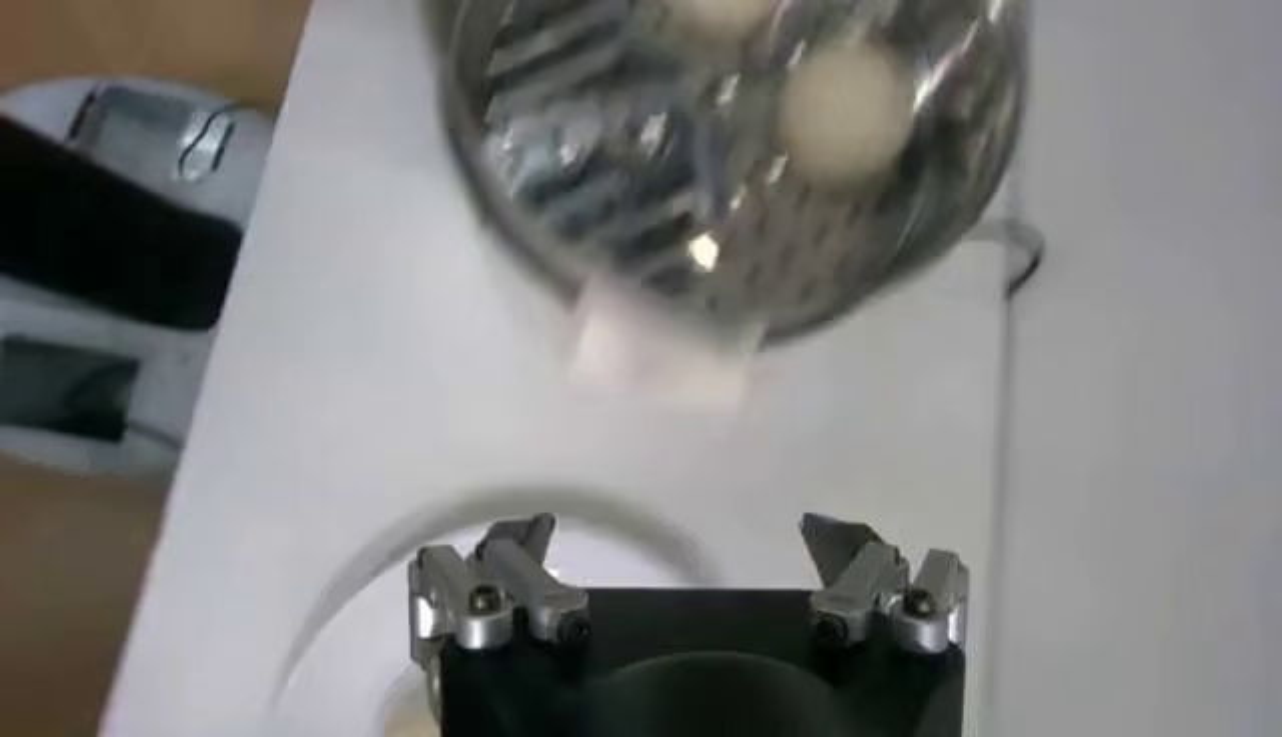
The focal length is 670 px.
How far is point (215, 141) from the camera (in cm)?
97.7
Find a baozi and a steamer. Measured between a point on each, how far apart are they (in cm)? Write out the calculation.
Baozi: at (842, 111), depth ≈ 34.9 cm
Steamer: at (603, 183), depth ≈ 35.4 cm
Gap across the image ≈ 13.1 cm
Depth gap = 35.4 - 34.9 = 0.5 cm
Straight-line distance = √(gap across the image² + depth gap²) = √(13.1² + 0.5²) = 13.1 cm
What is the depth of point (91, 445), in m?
0.900
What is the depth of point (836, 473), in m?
0.514
